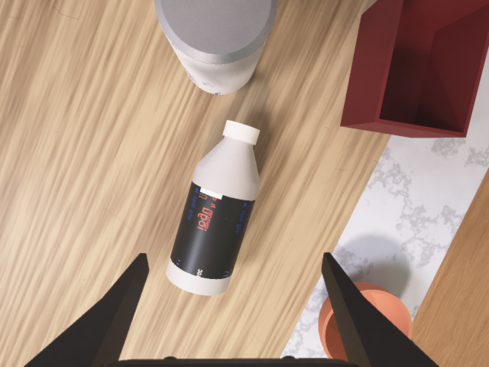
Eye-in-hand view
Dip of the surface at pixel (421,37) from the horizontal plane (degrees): 0
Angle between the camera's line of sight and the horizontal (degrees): 81
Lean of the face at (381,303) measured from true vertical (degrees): 38
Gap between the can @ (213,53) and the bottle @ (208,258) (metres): 0.025
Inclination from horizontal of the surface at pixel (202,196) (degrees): 35
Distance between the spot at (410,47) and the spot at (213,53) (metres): 0.221
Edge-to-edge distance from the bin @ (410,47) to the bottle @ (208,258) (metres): 0.082
